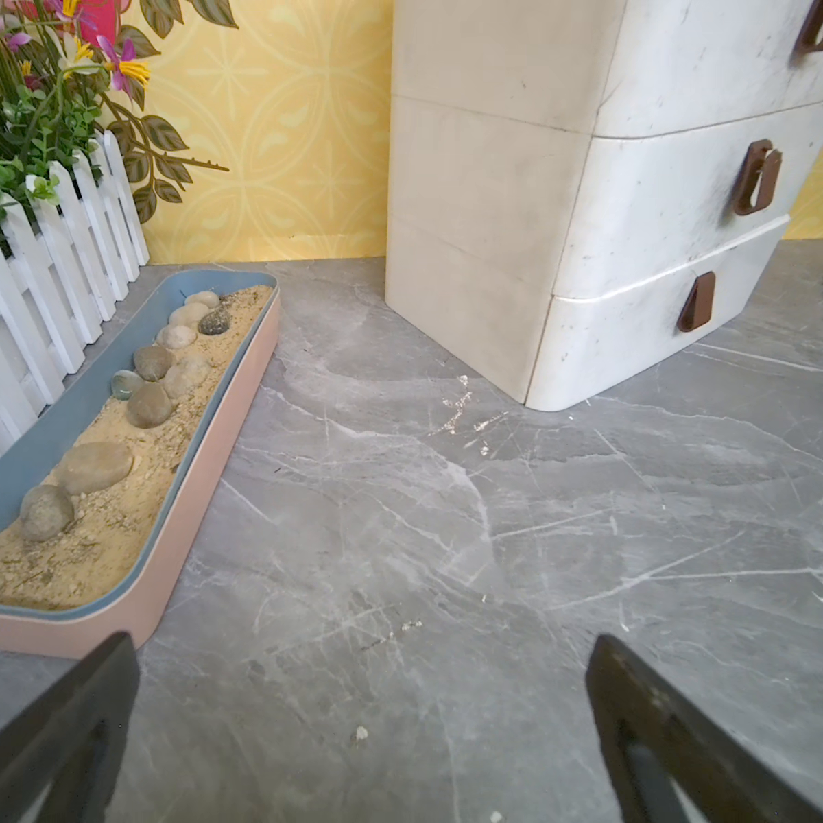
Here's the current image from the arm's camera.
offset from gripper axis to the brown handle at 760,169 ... right 241 mm and up 79 mm
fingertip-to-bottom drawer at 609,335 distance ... 264 mm
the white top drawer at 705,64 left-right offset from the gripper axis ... right 161 mm
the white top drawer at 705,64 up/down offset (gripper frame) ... up 122 mm
